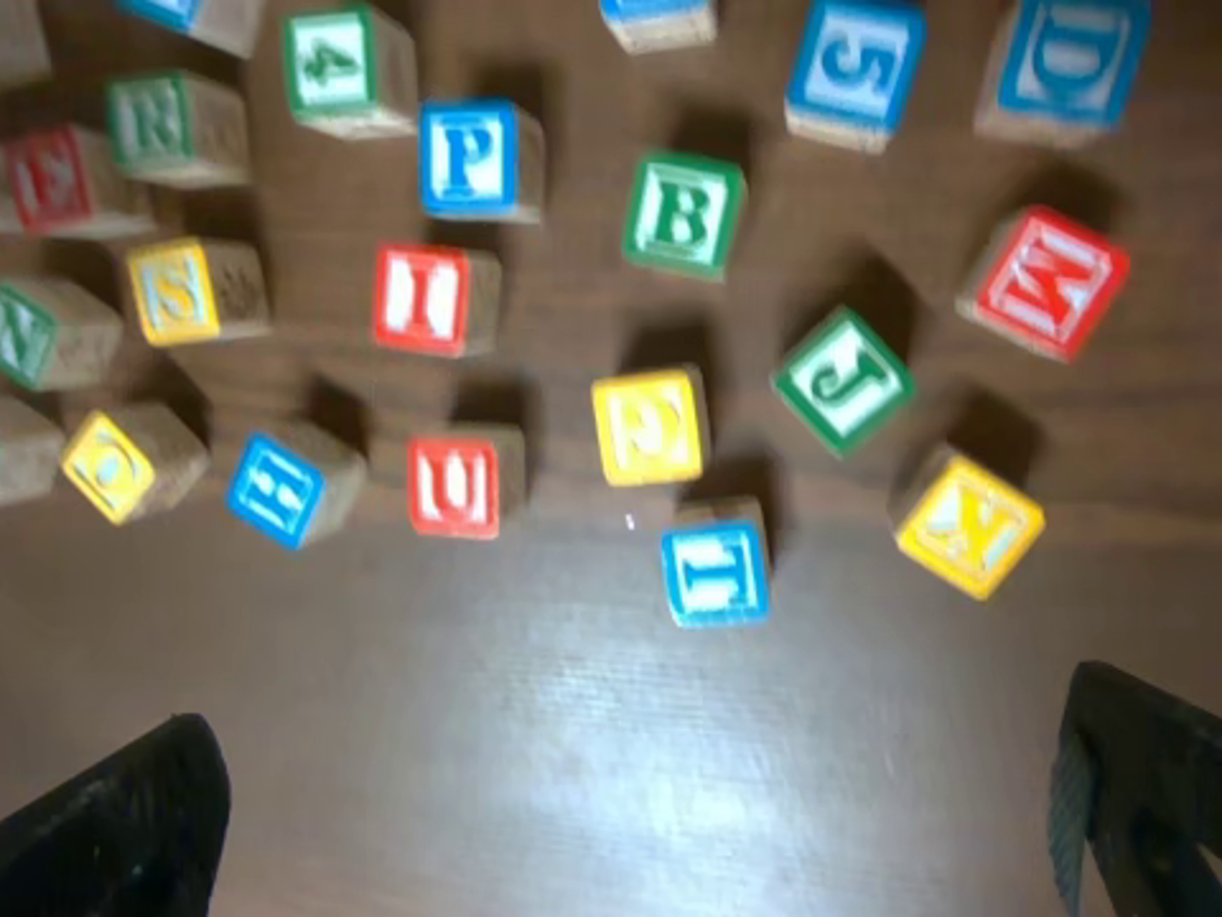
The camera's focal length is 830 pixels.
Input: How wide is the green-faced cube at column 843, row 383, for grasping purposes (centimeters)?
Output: 3.2
